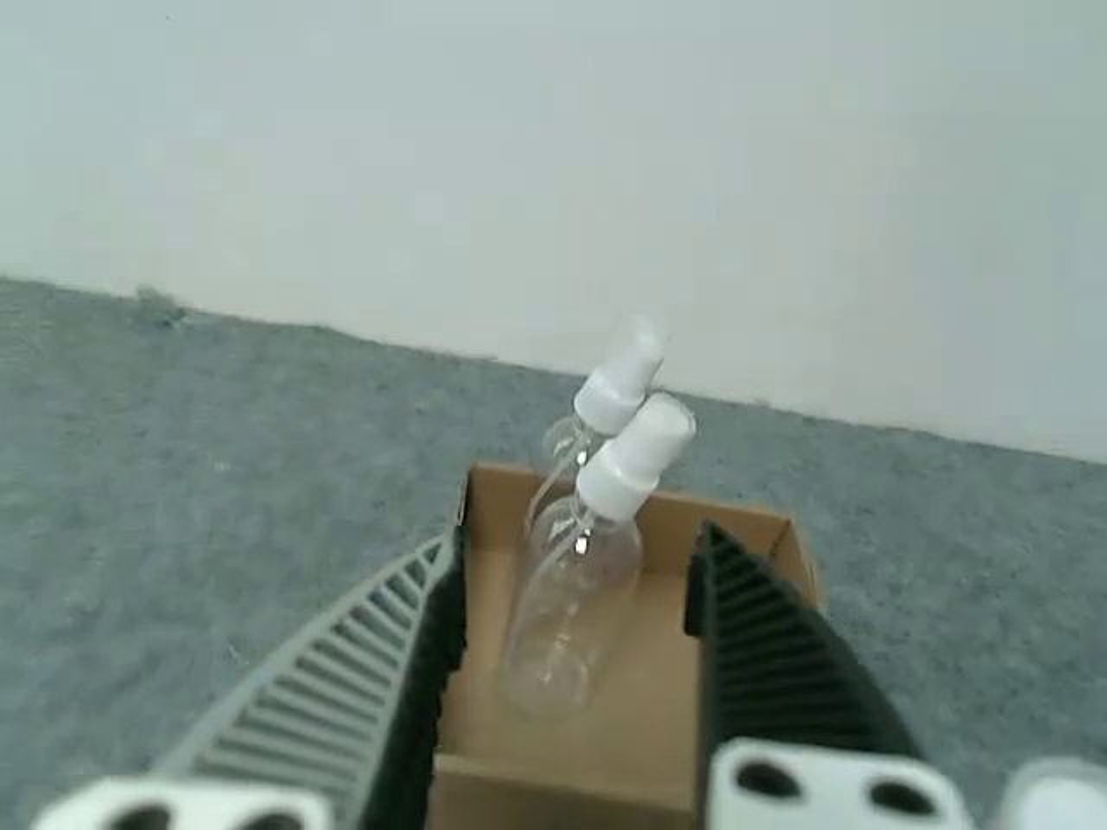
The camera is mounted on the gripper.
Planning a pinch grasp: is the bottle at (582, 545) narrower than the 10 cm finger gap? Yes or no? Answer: yes
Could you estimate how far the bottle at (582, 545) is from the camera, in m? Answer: 0.264
